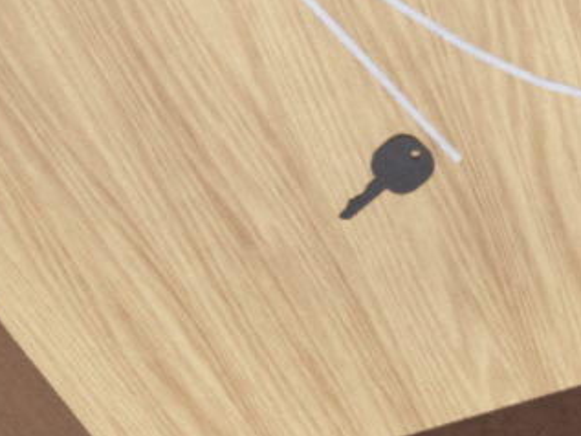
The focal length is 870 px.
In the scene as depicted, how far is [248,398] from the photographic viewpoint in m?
0.421

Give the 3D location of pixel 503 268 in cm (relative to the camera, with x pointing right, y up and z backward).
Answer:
(9.3, -2.2, -37.2)

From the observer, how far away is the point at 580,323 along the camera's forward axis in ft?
1.260

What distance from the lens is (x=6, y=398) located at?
5.011 ft

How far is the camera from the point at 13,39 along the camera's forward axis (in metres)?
0.338

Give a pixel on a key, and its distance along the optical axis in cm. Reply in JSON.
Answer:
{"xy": [393, 171], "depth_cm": 34.9}

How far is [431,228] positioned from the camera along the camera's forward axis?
0.365 m

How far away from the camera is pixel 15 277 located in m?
0.394

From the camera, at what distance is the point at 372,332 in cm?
39.5

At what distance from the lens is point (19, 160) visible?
0.364 m
